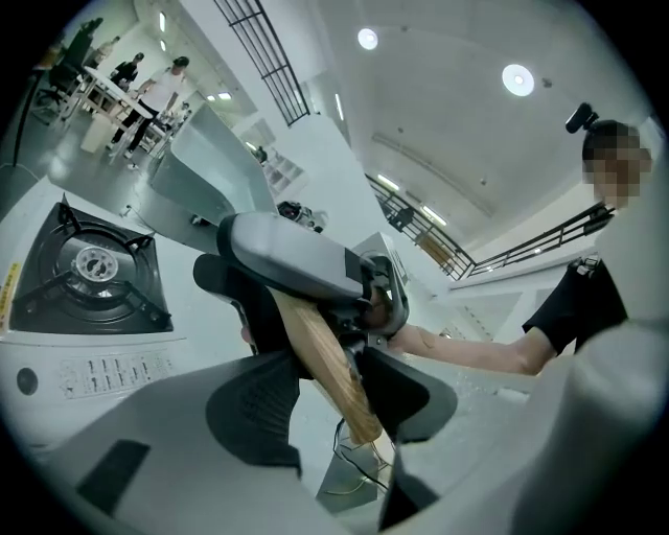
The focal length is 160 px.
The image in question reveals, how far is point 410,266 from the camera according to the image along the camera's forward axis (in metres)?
4.068

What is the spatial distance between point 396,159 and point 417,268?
4807 millimetres

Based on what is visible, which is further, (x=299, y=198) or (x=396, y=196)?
(x=396, y=196)

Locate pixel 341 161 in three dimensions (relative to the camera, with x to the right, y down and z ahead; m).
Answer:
(0.132, -2.138, 2.788)

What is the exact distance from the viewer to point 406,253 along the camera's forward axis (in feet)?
12.846

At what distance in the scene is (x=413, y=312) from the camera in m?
4.099

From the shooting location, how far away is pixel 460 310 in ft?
12.004

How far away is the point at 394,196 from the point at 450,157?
253.4 cm

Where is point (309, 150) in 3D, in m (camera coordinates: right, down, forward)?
(-0.542, -2.596, 2.986)

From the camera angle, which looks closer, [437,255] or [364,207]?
[364,207]

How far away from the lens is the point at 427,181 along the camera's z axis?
526.9 cm

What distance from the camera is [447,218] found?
567.8 cm

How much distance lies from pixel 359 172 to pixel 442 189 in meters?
4.478

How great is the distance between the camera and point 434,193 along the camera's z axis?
5404 millimetres

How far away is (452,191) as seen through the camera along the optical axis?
470.1cm

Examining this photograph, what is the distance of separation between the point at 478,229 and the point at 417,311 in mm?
4191
